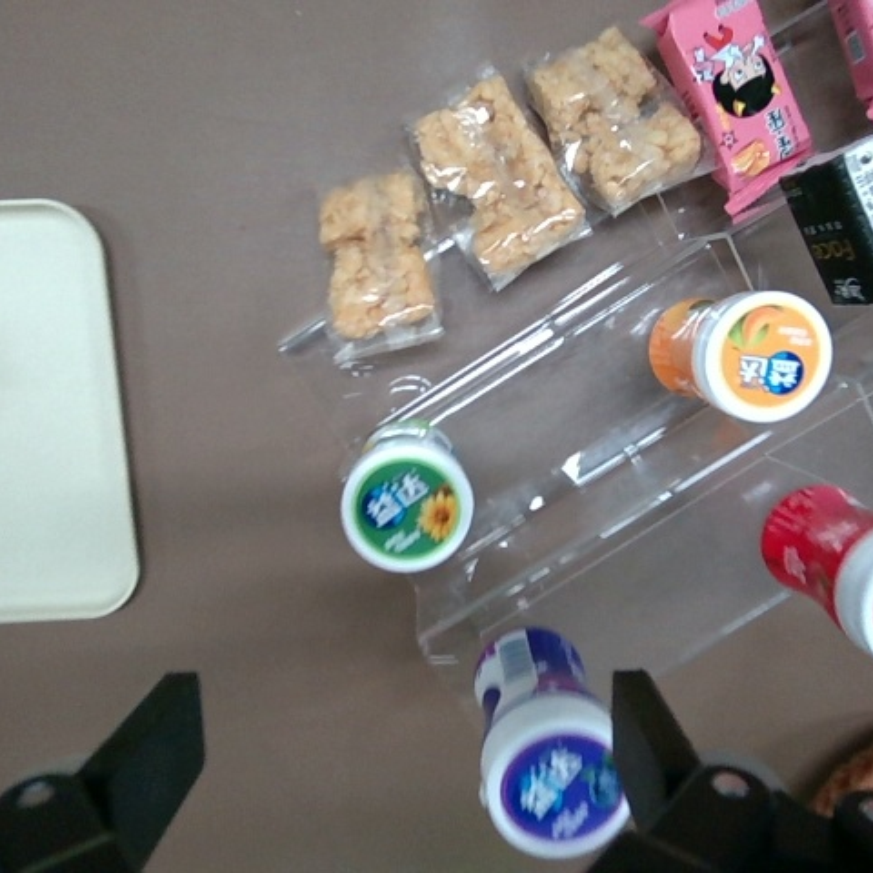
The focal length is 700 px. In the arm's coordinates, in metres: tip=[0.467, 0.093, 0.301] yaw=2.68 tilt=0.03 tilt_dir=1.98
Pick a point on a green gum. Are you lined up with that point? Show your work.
Green gum: pixel (406, 510)
Where the gripper would land: (429, 516)
Offset right in the picture ≈ -0.009 m
Offset up in the picture ≈ 0.003 m
Picture right, in the arm's axes = (cos(yaw), sin(yaw)) = (cos(2.68), sin(2.68)) = (-0.895, 0.445)
Picture up, in the arm's axes = (-sin(yaw), cos(yaw)) = (-0.445, -0.895)
Move = offset right * picture right + offset up * picture up = -0.009 * (-0.895, 0.445) + 0.003 * (-0.445, -0.895) = (0.007, -0.007) m
New position = tip + move = (0.467, 0.093) + (0.007, -0.007) = (0.474, 0.086) m
Length of the move = sqrt(0.007^2 + (-0.007)^2) = 0.010 m
Lined up (within 0.02 m)? 0.010 < 0.02, so yes
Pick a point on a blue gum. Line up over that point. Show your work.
Blue gum: pixel (550, 764)
Where the gripper would land: (429, 516)
Offset right in the picture ≈ 0.042 m
Offset up in the picture ≈ -0.075 m
Picture right, in the arm's axes = (cos(yaw), sin(yaw)) = (cos(2.68), sin(2.68)) = (-0.895, 0.445)
Picture up, in the arm's axes = (-sin(yaw), cos(yaw)) = (-0.445, -0.895)
Move = offset right * picture right + offset up * picture up = 0.042 * (-0.895, 0.445) + (-0.075) * (-0.445, -0.895) = (-0.004, 0.086) m
New position = tip + move = (0.467, 0.093) + (-0.004, 0.086) = (0.463, 0.179) m
Length of the move = sqrt((-0.004)^2 + 0.086^2) = 0.086 m
Already lined up (within 0.02 m)? 0.086 >= 0.02, so no
